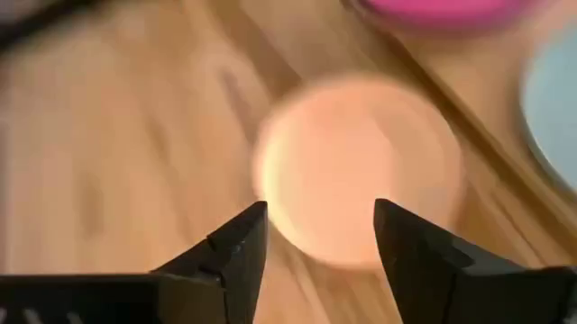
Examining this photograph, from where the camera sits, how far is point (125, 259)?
0.31m

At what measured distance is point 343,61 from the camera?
347 millimetres

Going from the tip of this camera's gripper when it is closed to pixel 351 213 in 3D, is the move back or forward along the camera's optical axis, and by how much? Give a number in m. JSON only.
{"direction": "forward", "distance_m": 0.166}

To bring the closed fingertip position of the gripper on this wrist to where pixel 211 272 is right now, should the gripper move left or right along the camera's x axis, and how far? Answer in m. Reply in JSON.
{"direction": "left", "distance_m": 0.027}

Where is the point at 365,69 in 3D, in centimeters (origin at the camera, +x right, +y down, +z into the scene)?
(8.1, -10.8, 33.7)

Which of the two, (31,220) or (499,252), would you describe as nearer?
(499,252)

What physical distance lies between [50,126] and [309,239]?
400 millimetres

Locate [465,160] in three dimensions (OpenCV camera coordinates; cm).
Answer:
(16.1, -0.3, 27.5)

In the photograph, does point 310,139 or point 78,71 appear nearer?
point 310,139

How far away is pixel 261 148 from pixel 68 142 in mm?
273

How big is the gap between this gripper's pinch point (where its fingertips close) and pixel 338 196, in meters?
0.18

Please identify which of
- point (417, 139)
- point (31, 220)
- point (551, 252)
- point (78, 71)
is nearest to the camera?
point (551, 252)

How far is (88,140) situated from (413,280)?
1.420ft

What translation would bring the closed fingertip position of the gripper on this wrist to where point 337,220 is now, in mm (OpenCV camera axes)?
(30, 35, 166)

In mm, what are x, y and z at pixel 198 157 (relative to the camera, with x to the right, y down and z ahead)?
(-111, -7, 339)

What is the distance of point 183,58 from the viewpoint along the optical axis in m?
0.40

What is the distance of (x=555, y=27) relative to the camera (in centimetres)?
24.7

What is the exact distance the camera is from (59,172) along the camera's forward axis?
14.64 inches

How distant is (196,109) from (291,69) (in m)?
0.13

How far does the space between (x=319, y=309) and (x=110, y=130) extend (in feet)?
1.11

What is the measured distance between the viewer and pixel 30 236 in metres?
0.34

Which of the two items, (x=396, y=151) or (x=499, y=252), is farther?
(x=396, y=151)

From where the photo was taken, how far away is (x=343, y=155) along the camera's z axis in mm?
299

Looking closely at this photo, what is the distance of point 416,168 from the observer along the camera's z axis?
28.2cm

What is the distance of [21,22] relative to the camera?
0.48m

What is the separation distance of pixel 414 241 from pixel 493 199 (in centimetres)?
23.3

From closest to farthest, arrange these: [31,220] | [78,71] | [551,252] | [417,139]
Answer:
[551,252] < [417,139] < [31,220] < [78,71]
